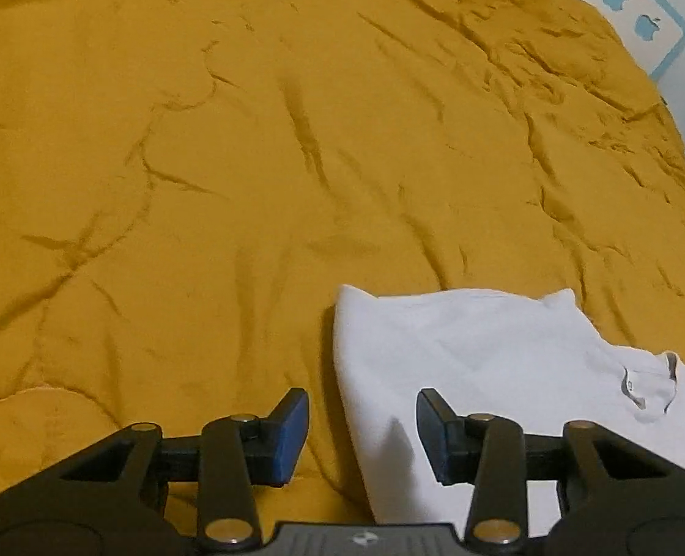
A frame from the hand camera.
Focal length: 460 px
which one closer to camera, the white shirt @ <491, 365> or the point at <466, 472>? the point at <466, 472>
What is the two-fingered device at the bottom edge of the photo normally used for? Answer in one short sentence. It is used for gripping and picking up objects.
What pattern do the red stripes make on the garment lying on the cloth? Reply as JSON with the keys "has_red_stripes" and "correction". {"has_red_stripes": false, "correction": "The garment has no red stripes; it is plain white."}
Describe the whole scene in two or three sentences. A wrinkled mustard-yellow cloth covers most of the view, with a white garment lying on it at the lower right. A dark two-fingered gripper reaches in from the bottom edge. In the top right corner, part of a pale surface with blue markings can be seen.
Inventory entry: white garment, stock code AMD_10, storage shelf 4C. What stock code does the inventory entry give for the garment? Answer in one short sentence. The stock code is AMD_10.
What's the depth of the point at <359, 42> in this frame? 43.7 cm
